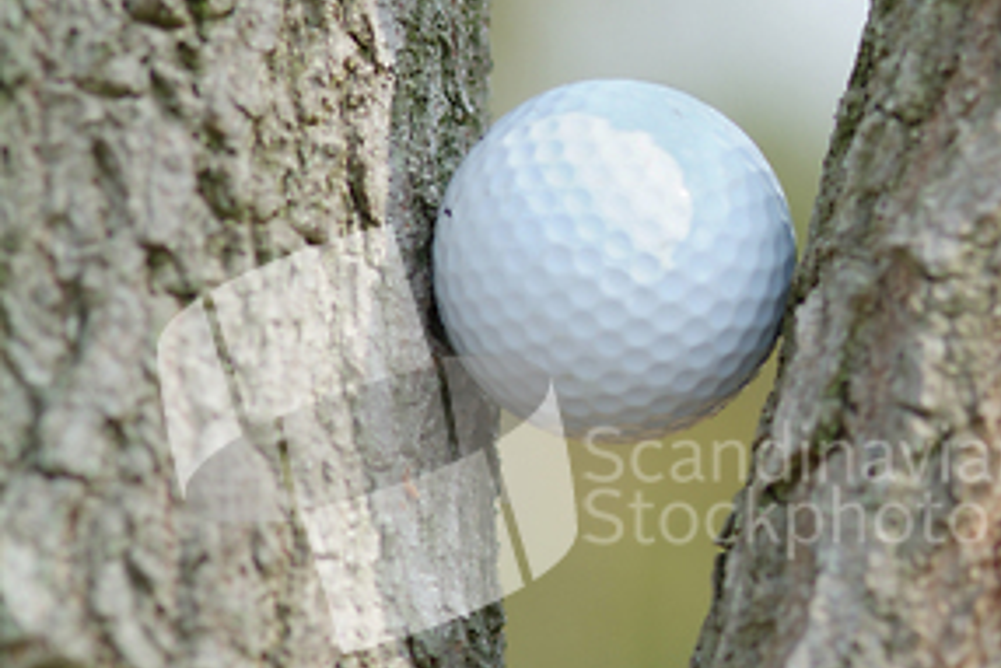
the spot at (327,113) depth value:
233 millimeters
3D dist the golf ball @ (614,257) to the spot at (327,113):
39 millimeters
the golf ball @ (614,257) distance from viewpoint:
251 millimeters
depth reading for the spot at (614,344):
255 millimeters
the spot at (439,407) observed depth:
249 millimeters
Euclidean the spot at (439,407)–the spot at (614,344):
23 millimeters
